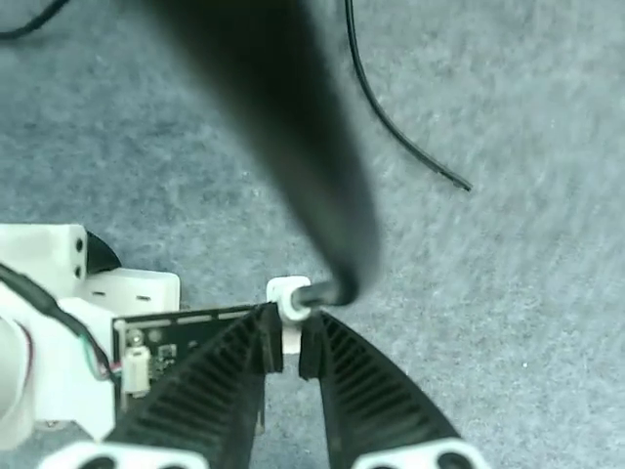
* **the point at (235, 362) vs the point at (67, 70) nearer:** the point at (235, 362)
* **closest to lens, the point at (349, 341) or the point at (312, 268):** the point at (349, 341)
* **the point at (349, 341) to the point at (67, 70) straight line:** 19 cm
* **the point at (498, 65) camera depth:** 20 cm
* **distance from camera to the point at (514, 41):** 20 cm
